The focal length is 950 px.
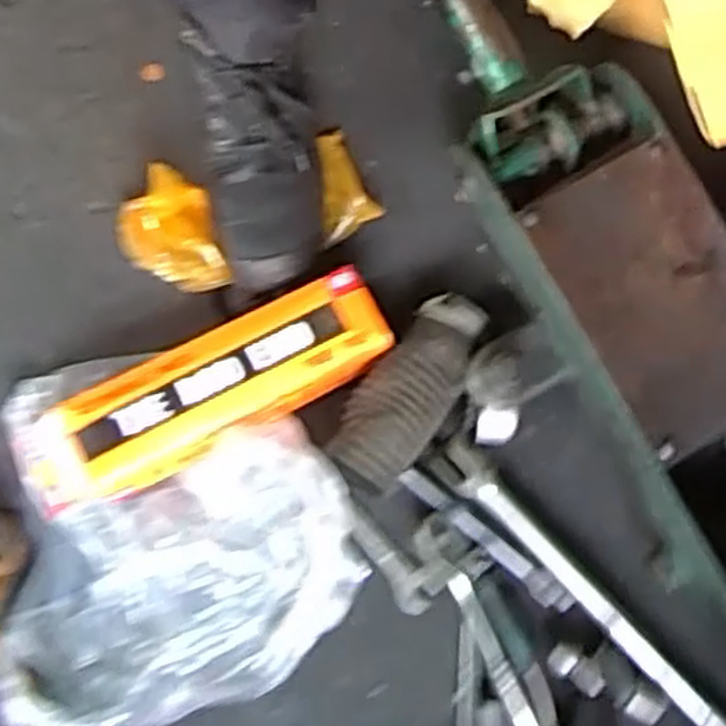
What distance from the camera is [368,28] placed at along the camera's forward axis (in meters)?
0.943

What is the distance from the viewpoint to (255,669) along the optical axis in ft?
2.674

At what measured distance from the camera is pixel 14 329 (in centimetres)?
85.5

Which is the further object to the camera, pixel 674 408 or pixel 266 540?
pixel 266 540

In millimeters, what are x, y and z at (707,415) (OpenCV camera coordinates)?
(274, 42, 747)

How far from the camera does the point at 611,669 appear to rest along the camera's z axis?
80.9cm

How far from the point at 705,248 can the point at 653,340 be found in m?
0.087

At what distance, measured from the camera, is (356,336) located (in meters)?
0.811

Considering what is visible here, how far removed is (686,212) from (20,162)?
23.28 inches

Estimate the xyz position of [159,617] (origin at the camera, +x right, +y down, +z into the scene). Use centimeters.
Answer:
(-17.4, 21.8, 81.9)

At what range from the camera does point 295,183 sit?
83.9 cm

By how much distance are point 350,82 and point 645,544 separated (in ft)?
1.687

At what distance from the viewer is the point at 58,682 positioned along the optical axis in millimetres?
795

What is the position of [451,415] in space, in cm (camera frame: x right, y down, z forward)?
(7.7, 4.6, 82.4)

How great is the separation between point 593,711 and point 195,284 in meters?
0.502

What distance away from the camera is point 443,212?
935mm

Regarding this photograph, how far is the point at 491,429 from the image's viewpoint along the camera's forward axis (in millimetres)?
822

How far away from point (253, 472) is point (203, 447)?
0.049 meters

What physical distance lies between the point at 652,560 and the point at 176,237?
1.618ft

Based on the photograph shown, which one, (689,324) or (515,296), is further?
(515,296)
